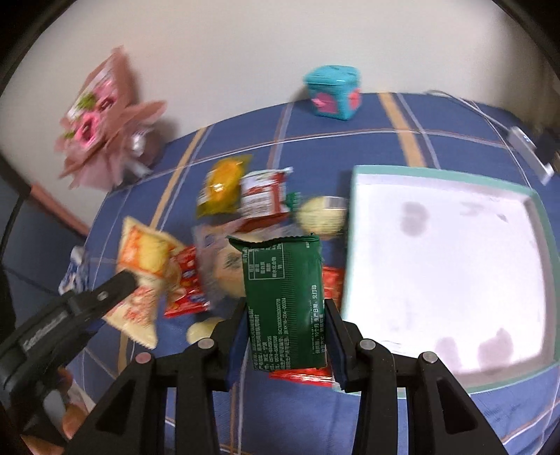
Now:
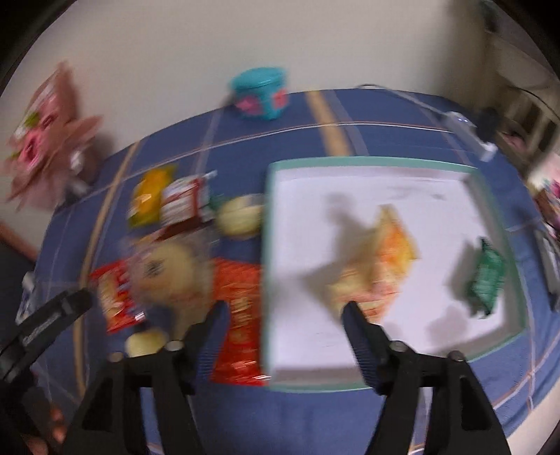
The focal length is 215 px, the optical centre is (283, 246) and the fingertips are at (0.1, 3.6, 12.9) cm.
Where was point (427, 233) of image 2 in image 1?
[490, 253]
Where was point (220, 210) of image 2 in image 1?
[299, 209]
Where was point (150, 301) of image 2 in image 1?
[223, 292]
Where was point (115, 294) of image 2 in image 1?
[179, 280]
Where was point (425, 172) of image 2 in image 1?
[493, 191]
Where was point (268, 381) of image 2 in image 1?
[334, 382]
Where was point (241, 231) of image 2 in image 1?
[321, 233]
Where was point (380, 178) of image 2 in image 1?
[453, 193]
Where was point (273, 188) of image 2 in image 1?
[356, 192]
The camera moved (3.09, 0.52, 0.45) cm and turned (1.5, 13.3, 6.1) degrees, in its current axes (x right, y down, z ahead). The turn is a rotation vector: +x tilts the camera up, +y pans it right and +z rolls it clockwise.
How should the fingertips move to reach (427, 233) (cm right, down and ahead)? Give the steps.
In image 1: (490, 253)
Lens distortion: too large to triangulate
Estimated depth ≈ 20.4 cm
Right of the camera ≈ 16.4 cm
Down from the camera ≈ -1.4 cm
Offset = (right, down, depth) - fingertips = (16.4, -1.4, 20.4) - (0.1, 3.6, 12.9) = (16.3, -5.0, 7.5) cm
Between the fingers? no
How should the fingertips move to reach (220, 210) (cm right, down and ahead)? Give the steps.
In image 1: (299, 209)
Lens distortion: too large to triangulate
Estimated depth ≈ 23.1 cm
Right of the camera ≈ -7.0 cm
Down from the camera ≈ -4.0 cm
Offset = (right, down, depth) - fingertips = (-7.0, -4.0, 23.1) - (0.1, 3.6, 12.9) = (-7.1, -7.6, 10.2) cm
Between the fingers? no
